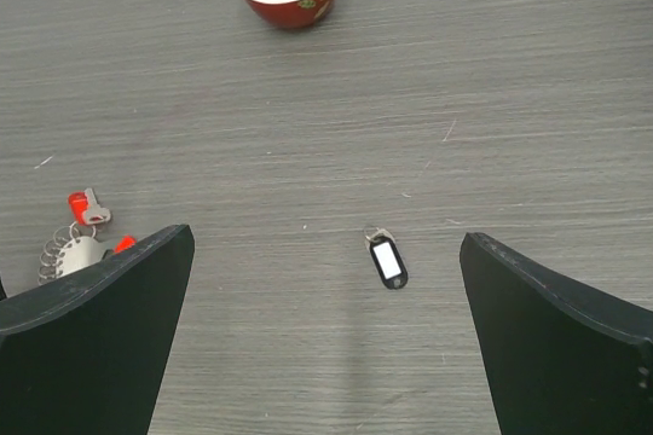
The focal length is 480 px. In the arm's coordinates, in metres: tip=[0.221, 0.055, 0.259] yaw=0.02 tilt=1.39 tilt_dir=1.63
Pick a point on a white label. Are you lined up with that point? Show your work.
White label: at (385, 256)
Going straight down, the gripper lands at: (383, 364)
Error right in the picture ≈ 0.006 m
Error up in the picture ≈ 0.085 m
Picture right, in the arm's axes = (cos(yaw), sin(yaw)) = (cos(0.02), sin(0.02)) = (1.000, 0.020)
Picture up, in the arm's axes = (-sin(yaw), cos(yaw)) = (-0.020, 1.000)
Move = error right * picture right + error up * picture up = 0.006 * (1.000, 0.020) + 0.085 * (-0.020, 1.000) = (0.004, 0.085) m
New position = tip + move = (0.221, 0.055) + (0.004, 0.085) = (0.225, 0.140) m
Length of the move = sqrt(0.004^2 + 0.085^2) = 0.085 m
Lined up (within 0.02 m)? 0.085 >= 0.02, so no
